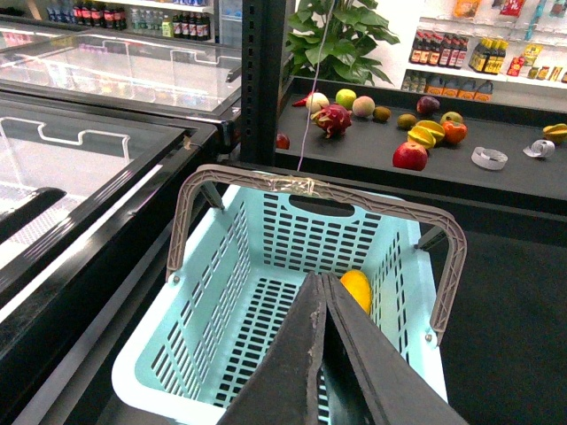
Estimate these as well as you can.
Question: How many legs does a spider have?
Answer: A spider has eight legs.

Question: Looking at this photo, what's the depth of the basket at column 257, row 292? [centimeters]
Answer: It's about 63.5 cm away.

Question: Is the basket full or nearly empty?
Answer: Nearly empty

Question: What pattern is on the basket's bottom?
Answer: Rows of small slots

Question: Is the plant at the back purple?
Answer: No, the plant at the back has green leaves.

